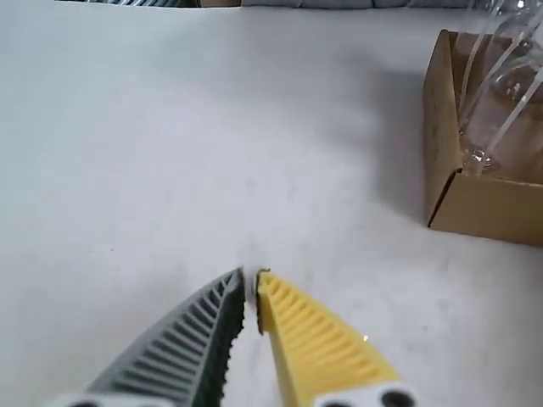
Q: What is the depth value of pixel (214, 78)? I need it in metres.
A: 0.339 m.
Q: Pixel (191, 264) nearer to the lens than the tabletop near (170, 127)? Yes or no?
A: Yes.
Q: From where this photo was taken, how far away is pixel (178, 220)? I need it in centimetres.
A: 24.1 cm.
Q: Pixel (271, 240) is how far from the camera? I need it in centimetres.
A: 22.9 cm.
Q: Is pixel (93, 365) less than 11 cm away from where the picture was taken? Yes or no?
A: No.
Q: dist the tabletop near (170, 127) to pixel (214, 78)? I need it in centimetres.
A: 7.1 cm.
